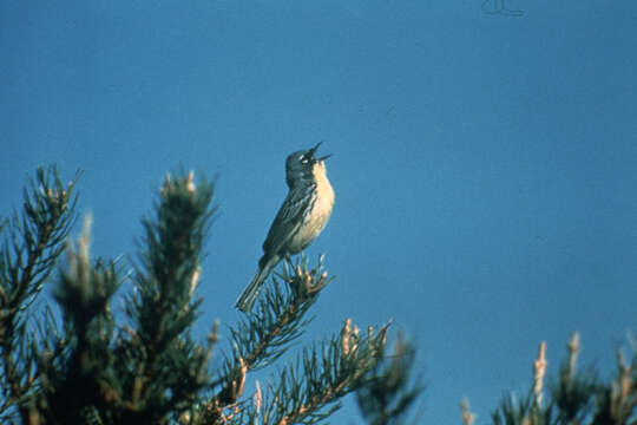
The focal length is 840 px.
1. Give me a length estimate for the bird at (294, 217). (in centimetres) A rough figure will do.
I'd guess 13 cm.
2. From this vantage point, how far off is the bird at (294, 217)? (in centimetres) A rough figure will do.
Estimated at 60 cm.
